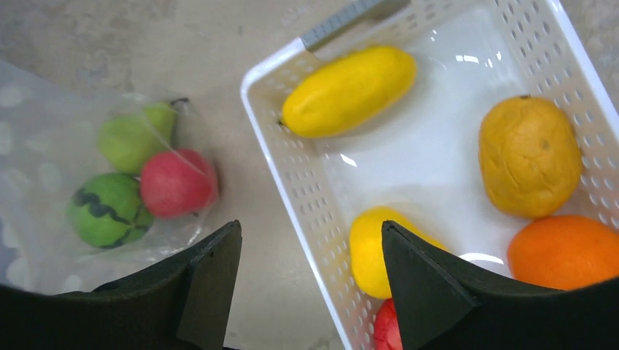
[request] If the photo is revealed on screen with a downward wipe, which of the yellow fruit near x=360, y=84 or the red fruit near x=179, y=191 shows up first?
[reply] the yellow fruit
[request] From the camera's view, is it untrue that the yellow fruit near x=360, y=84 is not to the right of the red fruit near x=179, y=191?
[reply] yes
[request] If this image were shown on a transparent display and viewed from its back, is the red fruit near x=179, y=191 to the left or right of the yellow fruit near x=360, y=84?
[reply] right
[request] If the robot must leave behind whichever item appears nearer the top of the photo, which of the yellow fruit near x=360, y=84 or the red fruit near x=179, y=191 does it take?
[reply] the red fruit
